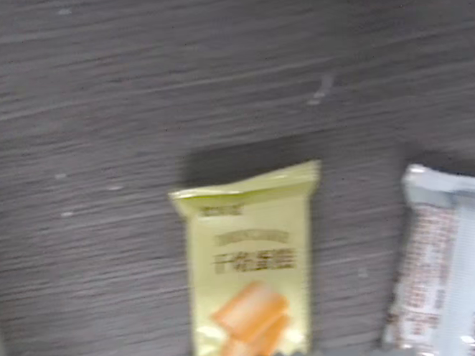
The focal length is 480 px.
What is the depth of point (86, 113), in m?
0.189
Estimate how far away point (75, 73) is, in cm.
18.7
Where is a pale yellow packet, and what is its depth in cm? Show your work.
Position in the image: (247, 218)
Edge pixels: (189, 274), (310, 257)
Size in pixels = √((310 - 189)² + (274 - 257)²) = 122 px
Actual size ≈ 4.6 cm
Distance from the camera = focal length · actual size / size in pixels = 480 · 4.6 / 122 = 18.1 cm
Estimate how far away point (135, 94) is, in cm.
18.8
